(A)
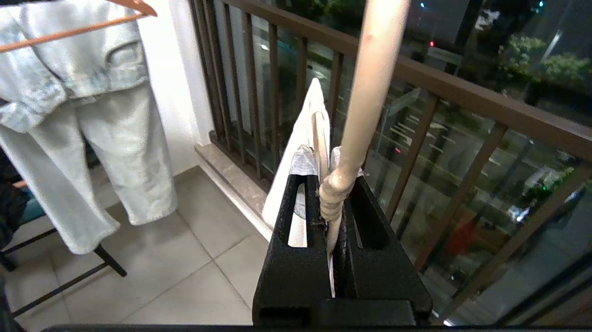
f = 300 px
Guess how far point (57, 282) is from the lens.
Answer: Around 136 centimetres
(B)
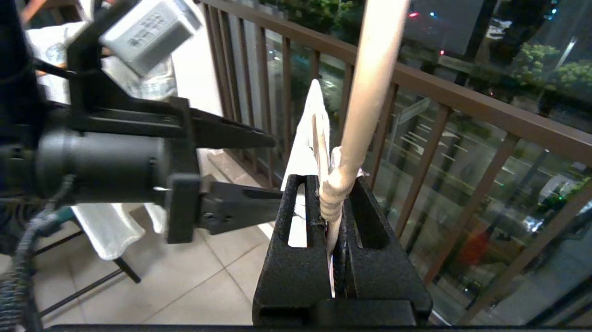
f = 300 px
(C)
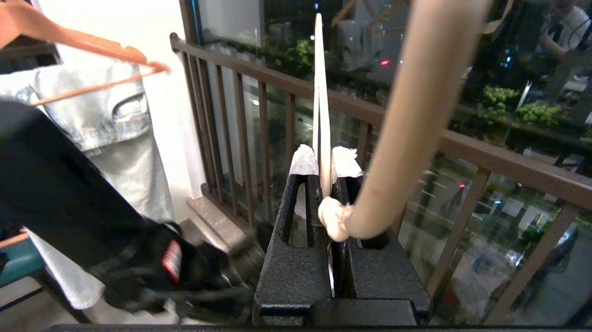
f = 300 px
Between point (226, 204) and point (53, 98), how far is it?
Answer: Around 101 centimetres
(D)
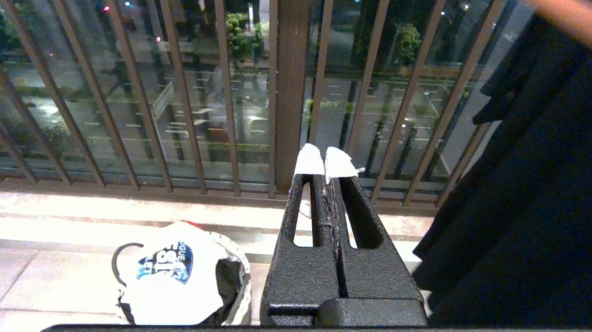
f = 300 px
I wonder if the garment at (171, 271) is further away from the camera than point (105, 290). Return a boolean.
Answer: False
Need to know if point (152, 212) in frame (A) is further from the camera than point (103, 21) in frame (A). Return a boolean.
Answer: True
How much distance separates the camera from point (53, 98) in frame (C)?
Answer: Around 71 centimetres
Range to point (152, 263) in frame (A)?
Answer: Around 144 centimetres
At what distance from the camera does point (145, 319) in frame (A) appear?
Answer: Around 126 centimetres
